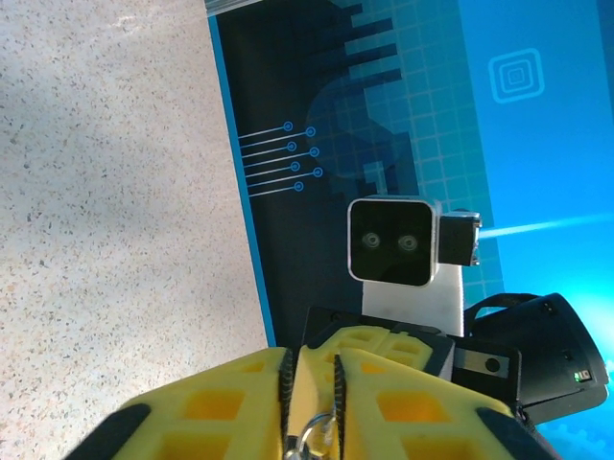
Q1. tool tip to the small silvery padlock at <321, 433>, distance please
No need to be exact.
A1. The fingertips are 0.03 m from the small silvery padlock at <321, 433>.

